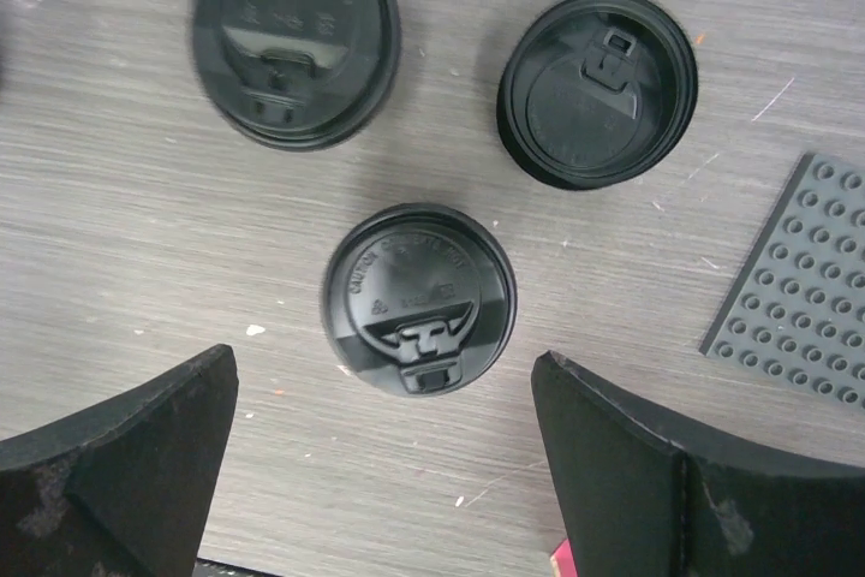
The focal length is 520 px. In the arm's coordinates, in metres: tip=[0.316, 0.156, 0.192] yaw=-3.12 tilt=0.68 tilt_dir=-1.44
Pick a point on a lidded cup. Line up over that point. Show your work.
Lidded cup: at (419, 314)
Where the gripper would land: (402, 299)
Offset right in the picture: about 0.008 m
Offset up in the picture: about -0.006 m
Picture right, in the arm's axes = (cos(yaw), sin(yaw)) = (cos(-3.12), sin(-3.12)) = (-1.000, -0.022)
Picture up, in the arm's axes = (-sin(yaw), cos(yaw)) = (0.022, -1.000)
Move = offset right * picture right + offset up * picture up = 0.008 * (-1.000, -0.022) + (-0.006) * (0.022, -1.000) = (-0.008, 0.006) m
Goal = tip + move = (0.316, 0.156) + (-0.008, 0.006) = (0.308, 0.162) m
Length of the move = sqrt((-0.008)^2 + 0.006^2) = 0.010 m
Lined up before the move (within 0.02 m)? 0.010 < 0.02, so yes
